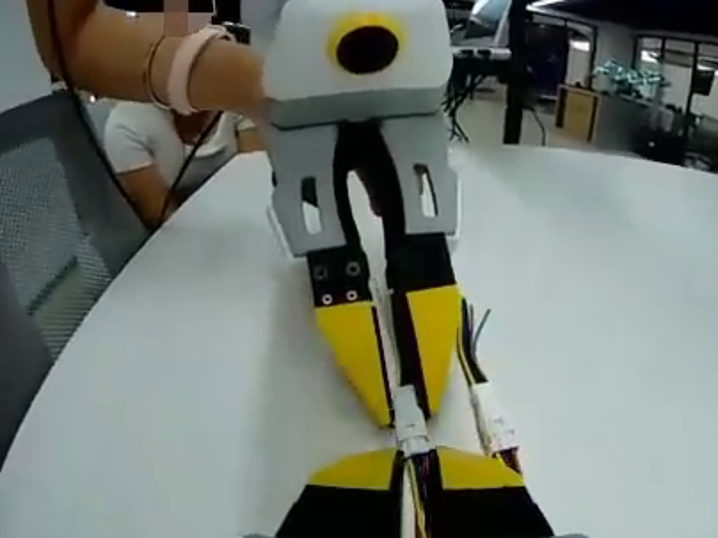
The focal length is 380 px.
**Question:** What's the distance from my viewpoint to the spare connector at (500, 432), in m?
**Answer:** 0.128

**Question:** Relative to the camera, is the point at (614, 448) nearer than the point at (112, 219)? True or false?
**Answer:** true

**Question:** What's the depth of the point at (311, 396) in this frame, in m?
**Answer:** 0.157

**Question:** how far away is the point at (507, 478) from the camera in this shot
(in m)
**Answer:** 0.079

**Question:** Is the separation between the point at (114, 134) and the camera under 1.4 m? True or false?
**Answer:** true

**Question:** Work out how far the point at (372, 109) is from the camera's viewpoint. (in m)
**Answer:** 0.150

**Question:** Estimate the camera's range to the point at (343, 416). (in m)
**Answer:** 0.147

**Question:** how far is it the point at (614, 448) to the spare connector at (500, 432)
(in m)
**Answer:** 0.052

